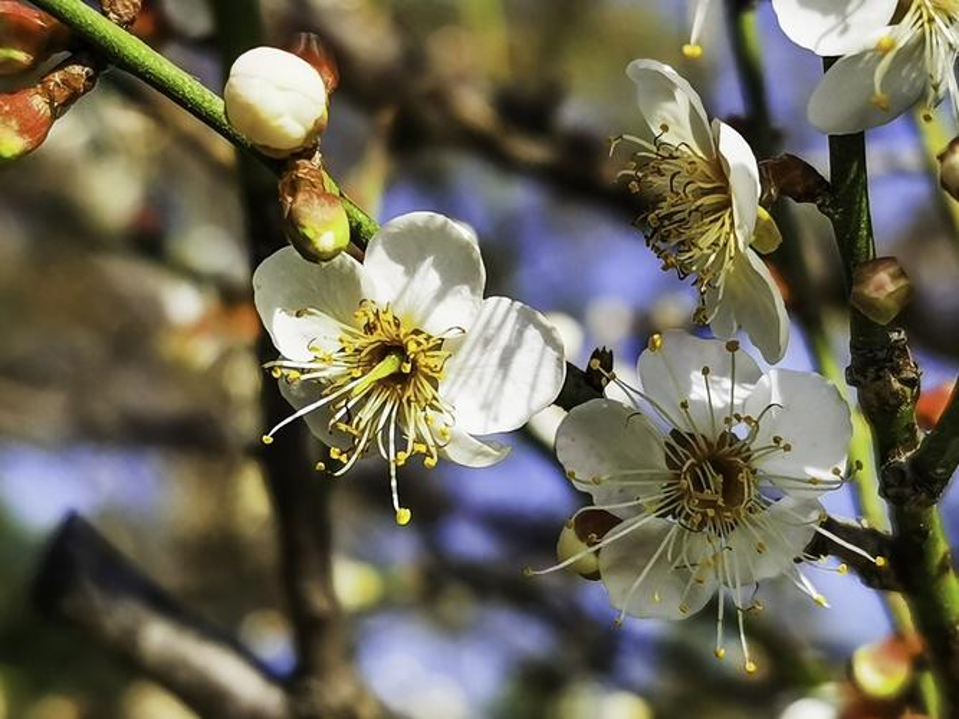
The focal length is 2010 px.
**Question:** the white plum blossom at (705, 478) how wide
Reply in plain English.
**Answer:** About 25 mm across.

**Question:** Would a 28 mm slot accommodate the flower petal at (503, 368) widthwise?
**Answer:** Yes.

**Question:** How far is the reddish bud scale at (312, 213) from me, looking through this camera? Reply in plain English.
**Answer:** Roughly 151 mm.

